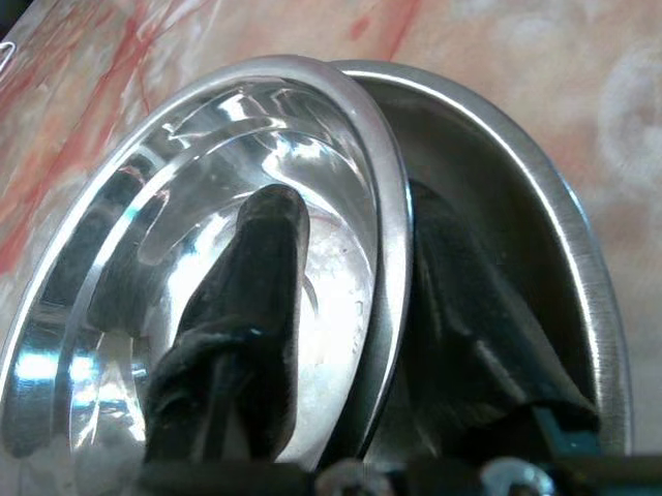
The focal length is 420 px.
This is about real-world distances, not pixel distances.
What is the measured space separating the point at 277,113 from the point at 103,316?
108mm

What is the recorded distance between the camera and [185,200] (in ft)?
0.55

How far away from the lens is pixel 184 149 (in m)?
0.16

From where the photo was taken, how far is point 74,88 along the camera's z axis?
34.6 centimetres

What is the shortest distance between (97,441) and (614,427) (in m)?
0.15

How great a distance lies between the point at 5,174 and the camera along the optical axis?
33.4cm

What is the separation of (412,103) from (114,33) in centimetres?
35.7

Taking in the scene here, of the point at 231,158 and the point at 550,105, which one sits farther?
the point at 231,158

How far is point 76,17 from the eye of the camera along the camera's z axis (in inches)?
17.67

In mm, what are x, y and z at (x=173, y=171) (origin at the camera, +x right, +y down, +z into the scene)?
(-63, -27, 165)

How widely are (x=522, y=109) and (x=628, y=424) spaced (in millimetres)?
100

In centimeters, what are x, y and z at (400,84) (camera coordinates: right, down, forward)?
(2.0, -4.5, 12.1)

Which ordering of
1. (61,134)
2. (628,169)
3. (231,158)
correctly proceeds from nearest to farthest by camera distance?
1. (628,169)
2. (231,158)
3. (61,134)

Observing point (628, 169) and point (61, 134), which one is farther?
point (61, 134)

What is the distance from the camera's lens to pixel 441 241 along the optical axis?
7.1 centimetres

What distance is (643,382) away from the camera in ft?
0.30

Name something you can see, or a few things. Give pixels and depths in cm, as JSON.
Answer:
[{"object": "steel plate", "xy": [538, 208], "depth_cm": 8.5}]

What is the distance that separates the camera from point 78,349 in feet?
0.52
